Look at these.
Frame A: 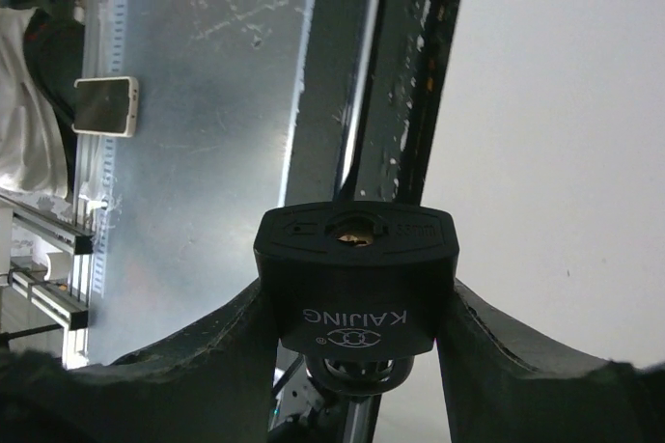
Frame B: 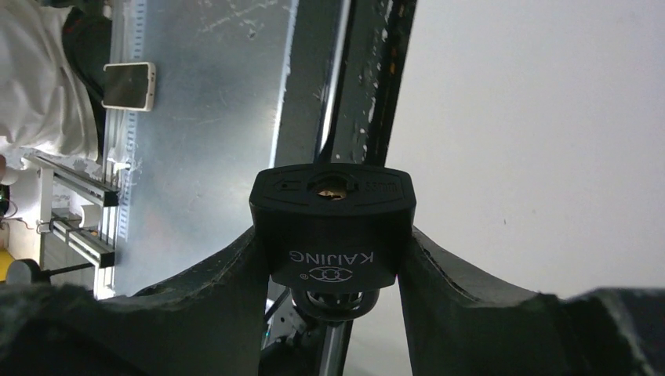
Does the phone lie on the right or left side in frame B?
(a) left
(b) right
a

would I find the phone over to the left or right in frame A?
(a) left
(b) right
a

